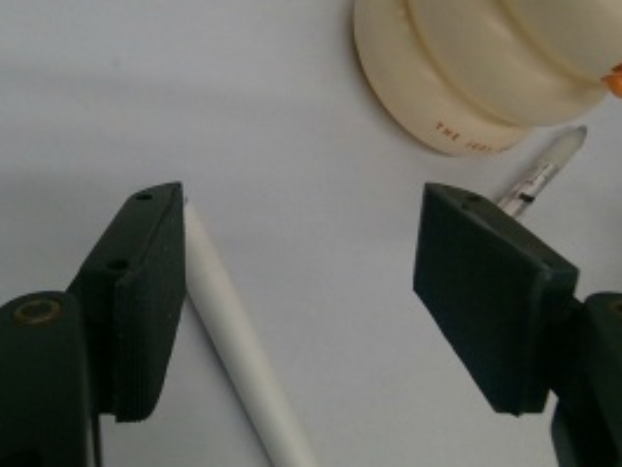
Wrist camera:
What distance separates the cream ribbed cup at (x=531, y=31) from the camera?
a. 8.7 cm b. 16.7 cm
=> b. 16.7 cm
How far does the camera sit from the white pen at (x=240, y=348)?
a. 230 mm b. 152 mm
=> b. 152 mm
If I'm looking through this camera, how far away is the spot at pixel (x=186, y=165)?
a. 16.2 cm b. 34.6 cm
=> a. 16.2 cm
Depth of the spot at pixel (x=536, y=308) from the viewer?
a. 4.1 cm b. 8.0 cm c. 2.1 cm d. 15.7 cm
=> b. 8.0 cm
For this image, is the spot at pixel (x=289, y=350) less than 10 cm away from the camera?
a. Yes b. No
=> b. No
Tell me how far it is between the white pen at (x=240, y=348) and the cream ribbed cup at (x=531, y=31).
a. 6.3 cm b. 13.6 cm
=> b. 13.6 cm
